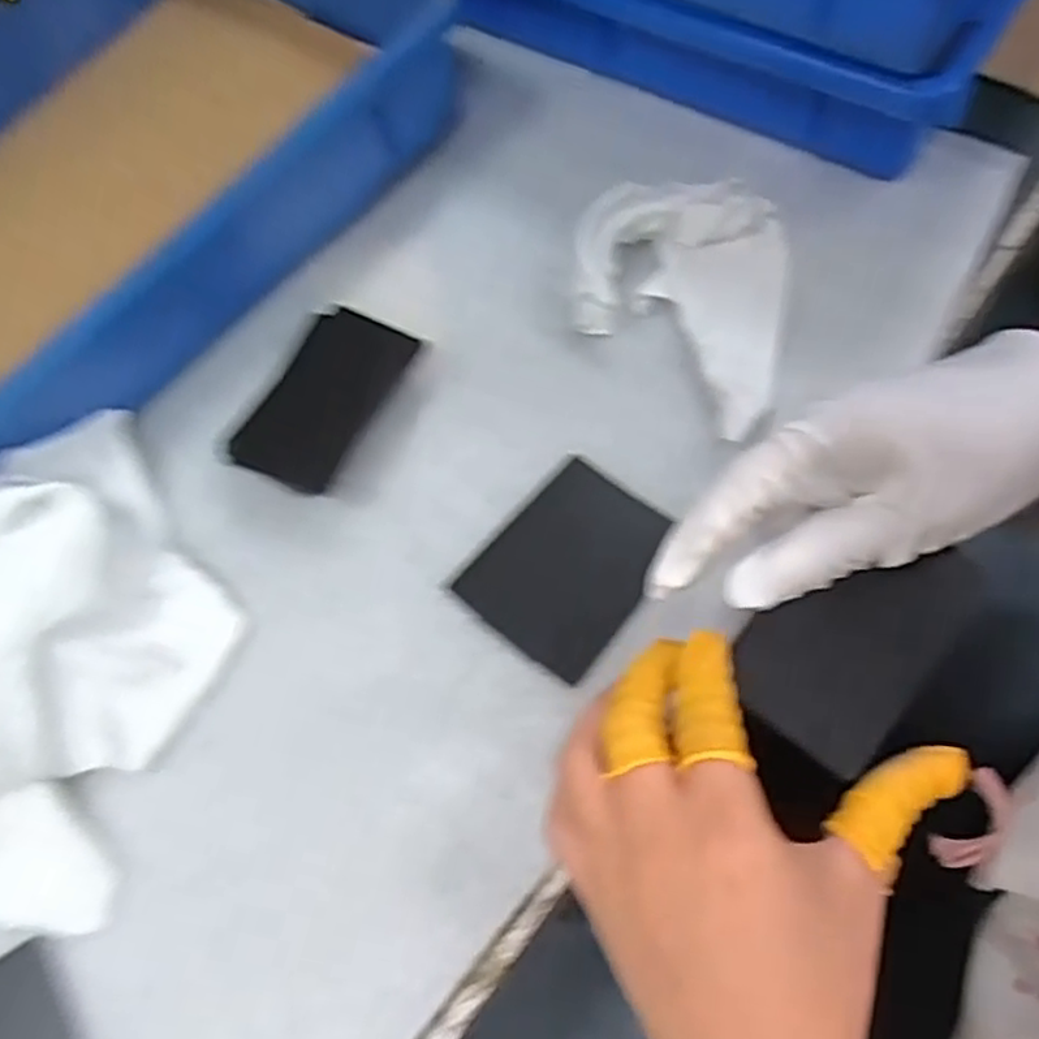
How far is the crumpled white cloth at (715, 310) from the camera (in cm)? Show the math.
Edges: (730, 180), (730, 442)
Real size ≈ 12.3 cm
Size in pixels = 442 - 180 = 262 px
Focal length ≈ 860 px
Distance from the camera = focal length · real size / size in pixels = 860 · 12.3 / 262 = 40.4 cm
